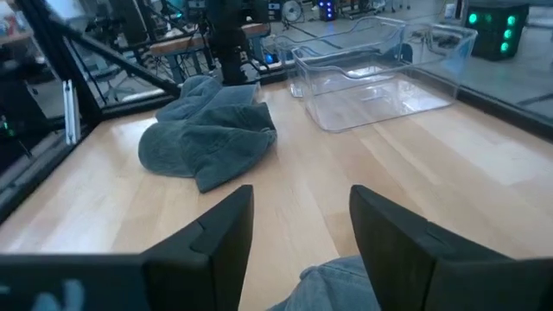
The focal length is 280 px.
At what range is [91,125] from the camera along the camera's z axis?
2.196 feet

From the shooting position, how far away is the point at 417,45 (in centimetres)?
57.4

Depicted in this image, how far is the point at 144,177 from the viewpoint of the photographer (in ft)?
1.415

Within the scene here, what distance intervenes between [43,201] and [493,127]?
26.14 inches

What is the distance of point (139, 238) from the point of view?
32.1cm

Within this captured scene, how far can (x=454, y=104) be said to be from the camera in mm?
453

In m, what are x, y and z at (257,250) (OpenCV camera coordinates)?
(-0.018, 0.092, 0.278)

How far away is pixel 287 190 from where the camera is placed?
1.143ft

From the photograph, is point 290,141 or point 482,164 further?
point 290,141

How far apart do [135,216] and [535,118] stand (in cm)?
52.4

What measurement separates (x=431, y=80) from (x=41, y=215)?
602 millimetres

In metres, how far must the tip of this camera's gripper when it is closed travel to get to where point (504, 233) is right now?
0.239

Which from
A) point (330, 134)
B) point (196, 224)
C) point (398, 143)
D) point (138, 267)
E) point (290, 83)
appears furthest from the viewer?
point (290, 83)

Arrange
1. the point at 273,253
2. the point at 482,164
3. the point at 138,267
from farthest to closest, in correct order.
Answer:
1. the point at 482,164
2. the point at 273,253
3. the point at 138,267

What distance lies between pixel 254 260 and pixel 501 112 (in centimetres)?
39.5

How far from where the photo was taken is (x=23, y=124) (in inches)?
27.20

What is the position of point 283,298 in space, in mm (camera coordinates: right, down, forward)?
(6, 117, 231)

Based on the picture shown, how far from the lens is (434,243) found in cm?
6.4

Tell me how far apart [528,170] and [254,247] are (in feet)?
1.007

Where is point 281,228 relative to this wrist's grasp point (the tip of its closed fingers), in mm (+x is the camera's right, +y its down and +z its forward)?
(-6, 57, 188)

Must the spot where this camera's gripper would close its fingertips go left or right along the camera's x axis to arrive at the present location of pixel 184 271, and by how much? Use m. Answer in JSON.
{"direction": "left", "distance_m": 0.025}

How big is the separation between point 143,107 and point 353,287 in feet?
2.280

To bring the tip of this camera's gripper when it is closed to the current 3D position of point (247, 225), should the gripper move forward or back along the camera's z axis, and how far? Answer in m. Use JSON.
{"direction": "back", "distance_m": 0.020}

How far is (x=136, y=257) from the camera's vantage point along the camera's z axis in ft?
0.119

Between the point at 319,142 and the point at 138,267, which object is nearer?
the point at 138,267

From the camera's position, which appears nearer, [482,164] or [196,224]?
[196,224]

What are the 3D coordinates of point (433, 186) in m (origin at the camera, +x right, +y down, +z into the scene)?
(0.174, 0.033, 0.310)
